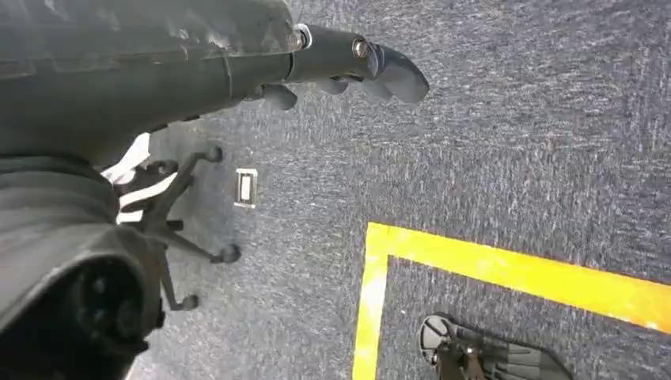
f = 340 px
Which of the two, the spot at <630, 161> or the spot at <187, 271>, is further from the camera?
the spot at <187, 271>
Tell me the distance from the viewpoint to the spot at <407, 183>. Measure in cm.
61.5cm
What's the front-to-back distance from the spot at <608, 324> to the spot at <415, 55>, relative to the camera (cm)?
17.2cm
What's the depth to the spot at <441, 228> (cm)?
57.4cm
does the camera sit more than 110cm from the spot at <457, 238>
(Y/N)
N
